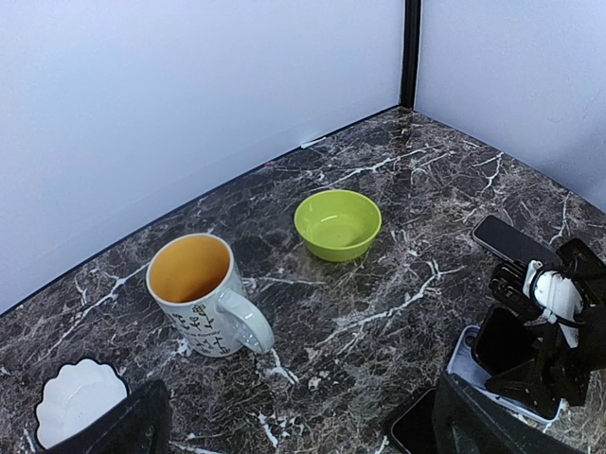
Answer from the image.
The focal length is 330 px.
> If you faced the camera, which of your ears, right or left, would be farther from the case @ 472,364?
Right
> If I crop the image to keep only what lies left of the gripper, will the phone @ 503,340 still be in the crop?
No
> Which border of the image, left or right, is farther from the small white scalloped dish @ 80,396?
Right
